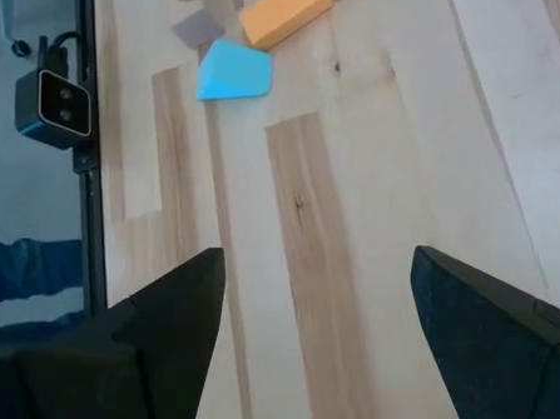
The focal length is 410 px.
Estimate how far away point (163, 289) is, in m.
0.078
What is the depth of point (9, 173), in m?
1.625
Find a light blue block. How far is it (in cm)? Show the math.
Location: (236, 68)
Opposite edges: (234, 44), (234, 96)
Apparent size = 96 − 44 = 52 px
Real size ≈ 3.5 cm
Depth = focal length × real size ÷ apparent size = 410 × 3.5 ÷ 52 = 27.6 cm
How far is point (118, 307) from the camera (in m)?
0.072
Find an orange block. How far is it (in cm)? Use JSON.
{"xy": [295, 4], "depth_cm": 27.0}
